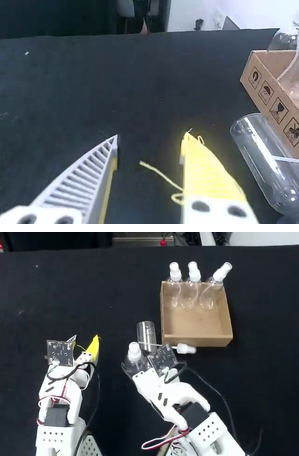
The picture puts the bare bottle at (261,159) at a depth of 9 inches.
The Euclidean distance from pixel (130,173) to the bare bottle at (261,159) measures 5 inches.
The depth of pixel (41,26) is 25 inches.
The nearer to the camera, of pixel (297,109) and pixel (112,37), is pixel (297,109).
Going straight from pixel (224,188) to pixel (124,141) covers 7 inches.
Pixel (224,188) has a depth from the camera of 3 inches.
